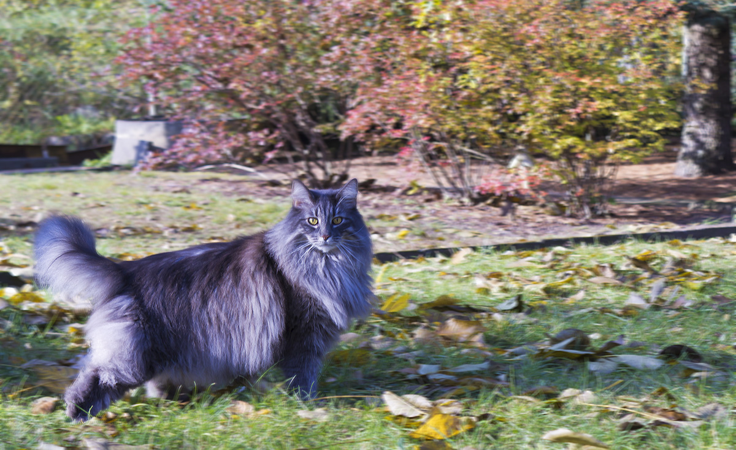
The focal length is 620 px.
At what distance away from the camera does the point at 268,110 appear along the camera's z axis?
26.3 feet

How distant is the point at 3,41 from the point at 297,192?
538 inches

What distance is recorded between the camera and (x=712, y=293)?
13.2ft

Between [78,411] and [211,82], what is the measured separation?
6074 millimetres

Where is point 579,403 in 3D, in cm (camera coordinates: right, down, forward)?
(85, 71, 249)

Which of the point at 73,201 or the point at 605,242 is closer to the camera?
the point at 605,242

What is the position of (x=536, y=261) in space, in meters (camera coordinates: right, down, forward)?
(1.32, 0.29, 4.88)

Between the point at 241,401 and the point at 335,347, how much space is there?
0.62 metres

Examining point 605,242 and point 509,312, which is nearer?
point 509,312

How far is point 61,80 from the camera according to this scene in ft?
46.7

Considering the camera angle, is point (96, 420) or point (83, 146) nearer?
point (96, 420)

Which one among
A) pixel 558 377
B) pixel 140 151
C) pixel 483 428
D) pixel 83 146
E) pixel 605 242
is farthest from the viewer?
pixel 83 146

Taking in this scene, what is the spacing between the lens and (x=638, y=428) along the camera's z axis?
2297 millimetres

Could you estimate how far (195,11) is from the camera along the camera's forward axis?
7.86 m

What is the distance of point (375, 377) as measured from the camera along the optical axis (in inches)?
117

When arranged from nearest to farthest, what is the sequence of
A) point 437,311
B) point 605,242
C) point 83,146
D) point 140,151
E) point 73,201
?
point 437,311 → point 605,242 → point 73,201 → point 140,151 → point 83,146

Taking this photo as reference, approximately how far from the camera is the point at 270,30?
7738 mm

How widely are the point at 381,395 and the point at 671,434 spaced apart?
1.14 meters

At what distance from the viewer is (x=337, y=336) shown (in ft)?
9.68

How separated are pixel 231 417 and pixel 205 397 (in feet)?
0.82

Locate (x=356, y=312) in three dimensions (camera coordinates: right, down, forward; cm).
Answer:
(-5, 42, 296)

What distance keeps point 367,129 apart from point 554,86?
7.60 ft

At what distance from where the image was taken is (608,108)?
6902 millimetres
